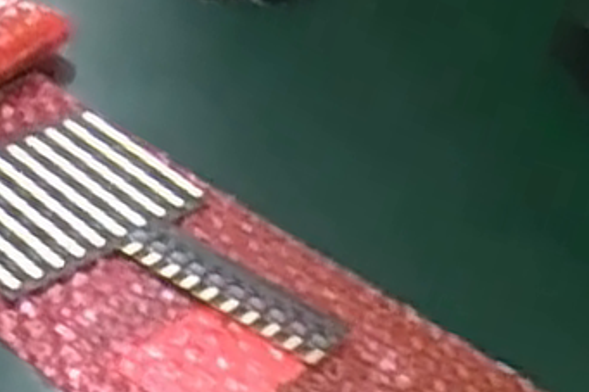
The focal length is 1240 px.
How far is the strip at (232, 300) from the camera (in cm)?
47.7
